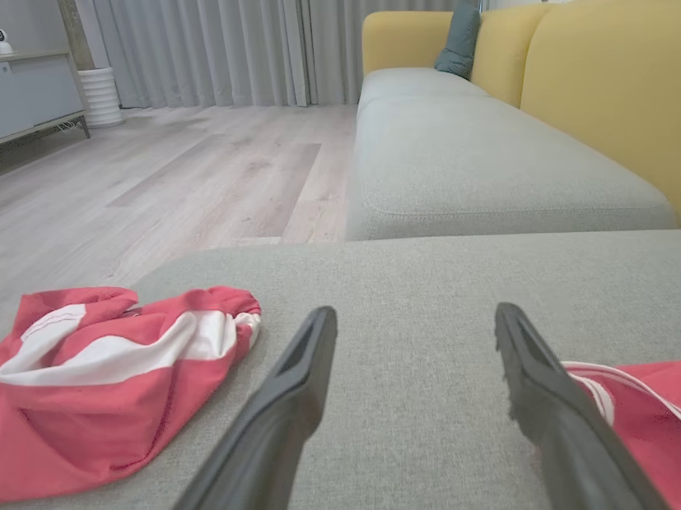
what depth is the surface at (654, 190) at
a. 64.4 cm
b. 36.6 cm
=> a
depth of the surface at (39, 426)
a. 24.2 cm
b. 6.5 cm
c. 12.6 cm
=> a
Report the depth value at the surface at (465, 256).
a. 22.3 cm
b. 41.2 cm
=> b
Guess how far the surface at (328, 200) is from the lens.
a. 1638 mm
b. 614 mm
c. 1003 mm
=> a
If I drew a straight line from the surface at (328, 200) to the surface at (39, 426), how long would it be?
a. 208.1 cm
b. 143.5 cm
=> b
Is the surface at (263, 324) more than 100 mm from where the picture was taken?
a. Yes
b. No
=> a
